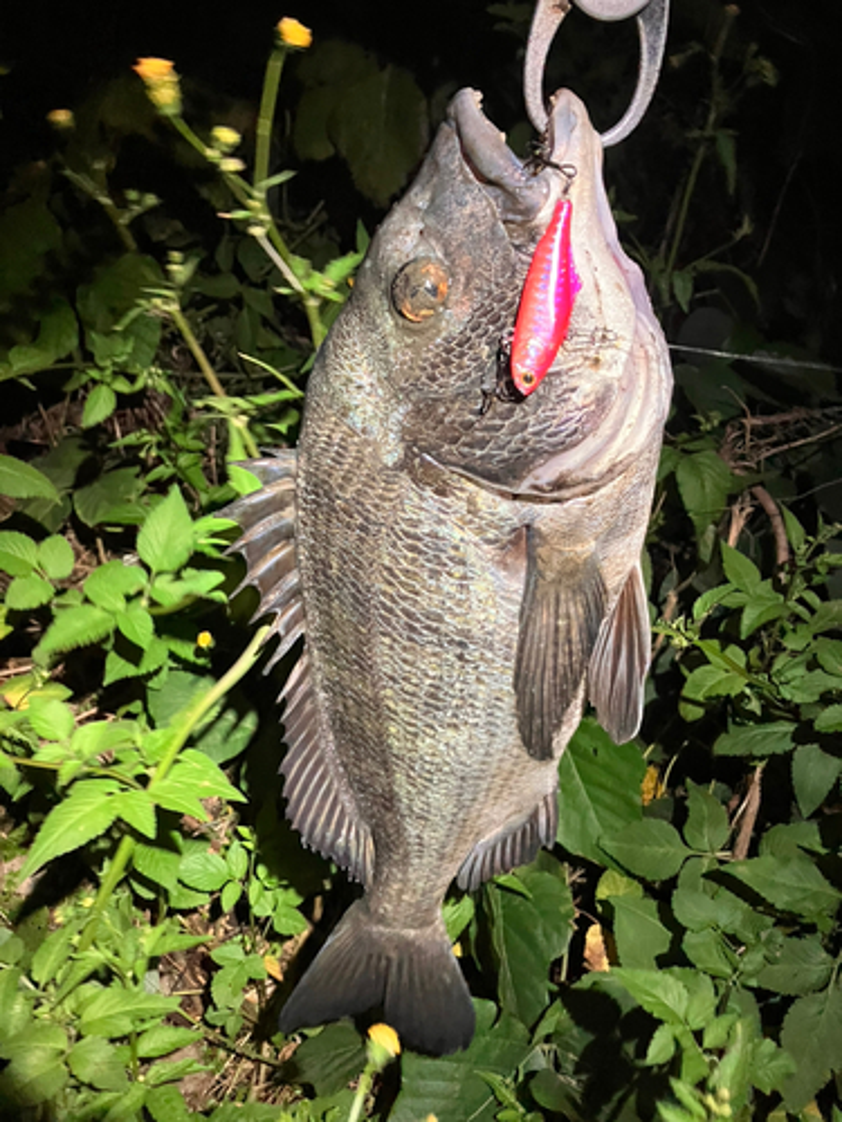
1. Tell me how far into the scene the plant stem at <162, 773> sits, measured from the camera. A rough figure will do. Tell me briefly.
Looking through the camera, the plant stem at <162, 773> is about 50 centimeters away.
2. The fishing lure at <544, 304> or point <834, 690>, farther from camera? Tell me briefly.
Comparing the fishing lure at <544, 304> with point <834, 690>, the object at greater depth is point <834, 690>.
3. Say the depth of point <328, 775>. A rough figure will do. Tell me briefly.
From the viewpoint of this photo, point <328, 775> is 51 centimeters away.
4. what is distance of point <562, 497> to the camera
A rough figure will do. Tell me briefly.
The distance from the camera to point <562, 497> is 44 centimeters.
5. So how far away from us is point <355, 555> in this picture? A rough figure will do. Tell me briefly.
The distance from the camera to point <355, 555> is 46 centimeters.
